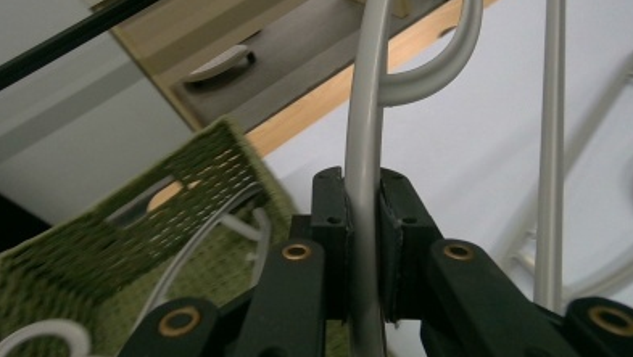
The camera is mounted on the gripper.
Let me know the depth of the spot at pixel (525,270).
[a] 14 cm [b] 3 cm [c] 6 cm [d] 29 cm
d
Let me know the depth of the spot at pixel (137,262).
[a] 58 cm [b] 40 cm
b
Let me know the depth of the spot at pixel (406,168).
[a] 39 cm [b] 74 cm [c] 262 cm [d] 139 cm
a
